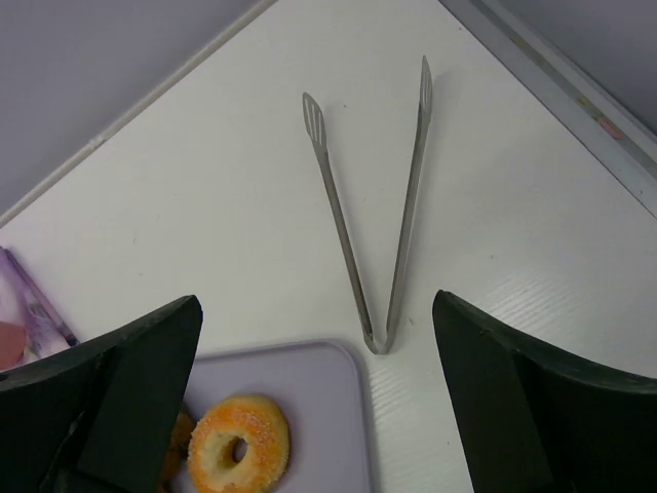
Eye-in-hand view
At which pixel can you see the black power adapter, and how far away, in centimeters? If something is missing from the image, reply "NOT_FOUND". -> NOT_FOUND
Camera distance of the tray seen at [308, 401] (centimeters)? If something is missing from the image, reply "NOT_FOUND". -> 35.0
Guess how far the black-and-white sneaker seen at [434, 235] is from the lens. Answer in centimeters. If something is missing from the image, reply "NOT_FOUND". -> NOT_FOUND
